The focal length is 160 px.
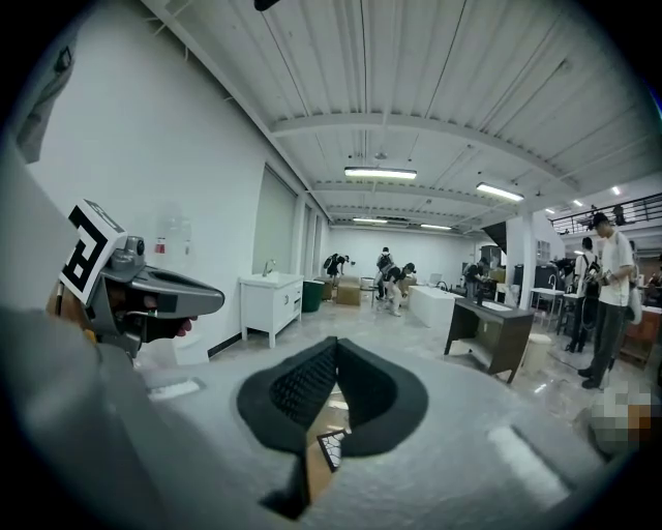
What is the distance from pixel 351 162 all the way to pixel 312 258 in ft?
9.033

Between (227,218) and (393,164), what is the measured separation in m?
2.753

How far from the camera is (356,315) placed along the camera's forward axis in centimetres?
311.4

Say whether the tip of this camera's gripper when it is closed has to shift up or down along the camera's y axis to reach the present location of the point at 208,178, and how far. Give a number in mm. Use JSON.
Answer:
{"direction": "up", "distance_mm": 802}

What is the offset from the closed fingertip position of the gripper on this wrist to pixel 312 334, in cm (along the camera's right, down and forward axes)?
(-35.5, 108.4, 203.8)

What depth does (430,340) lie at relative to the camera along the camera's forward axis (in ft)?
6.756

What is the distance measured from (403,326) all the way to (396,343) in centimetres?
68.8

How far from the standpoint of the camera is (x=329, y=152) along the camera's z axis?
2.365 m

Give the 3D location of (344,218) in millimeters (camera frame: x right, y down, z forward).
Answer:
(235, -1232, 4896)

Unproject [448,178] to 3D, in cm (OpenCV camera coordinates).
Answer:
(223.0, -159.0, 256.8)

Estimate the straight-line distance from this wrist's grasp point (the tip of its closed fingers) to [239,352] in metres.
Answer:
2.011

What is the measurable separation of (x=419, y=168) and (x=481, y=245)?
13.165 feet

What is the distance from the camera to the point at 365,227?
488.4cm

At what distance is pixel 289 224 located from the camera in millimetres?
3246

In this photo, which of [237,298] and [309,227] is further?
[309,227]

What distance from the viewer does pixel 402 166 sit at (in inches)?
98.91

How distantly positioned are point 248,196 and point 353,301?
10.383 ft

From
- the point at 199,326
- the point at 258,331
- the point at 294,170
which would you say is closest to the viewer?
the point at 199,326

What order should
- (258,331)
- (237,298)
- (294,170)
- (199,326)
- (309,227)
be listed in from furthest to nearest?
1. (309,227)
2. (294,170)
3. (258,331)
4. (237,298)
5. (199,326)

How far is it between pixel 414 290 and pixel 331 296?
2.123 meters

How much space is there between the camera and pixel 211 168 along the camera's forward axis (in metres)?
1.146

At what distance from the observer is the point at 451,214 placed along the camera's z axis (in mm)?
4285

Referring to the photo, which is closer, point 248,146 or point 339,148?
point 248,146

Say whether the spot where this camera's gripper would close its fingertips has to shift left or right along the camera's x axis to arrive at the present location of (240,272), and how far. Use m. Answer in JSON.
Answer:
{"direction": "left", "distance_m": 1.192}

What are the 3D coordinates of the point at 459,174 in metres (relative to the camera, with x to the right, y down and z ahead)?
(2.328, -1.584, 2.323)

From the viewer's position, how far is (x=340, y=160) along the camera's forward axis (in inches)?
101.86

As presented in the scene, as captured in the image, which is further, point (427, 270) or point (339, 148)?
point (427, 270)
